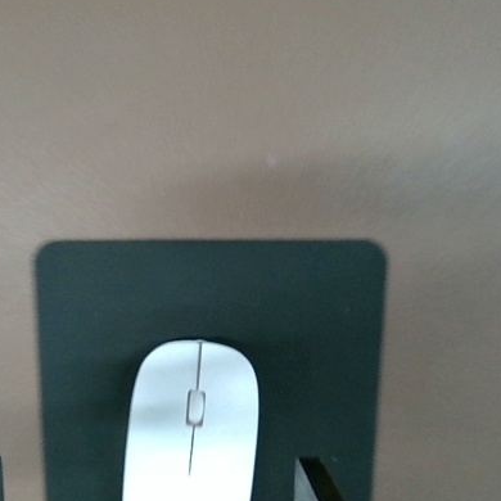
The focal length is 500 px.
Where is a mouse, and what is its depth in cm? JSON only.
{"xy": [194, 402], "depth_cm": 21.7}
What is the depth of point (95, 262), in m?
0.230
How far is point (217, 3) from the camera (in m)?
0.214
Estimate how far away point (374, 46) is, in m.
0.216
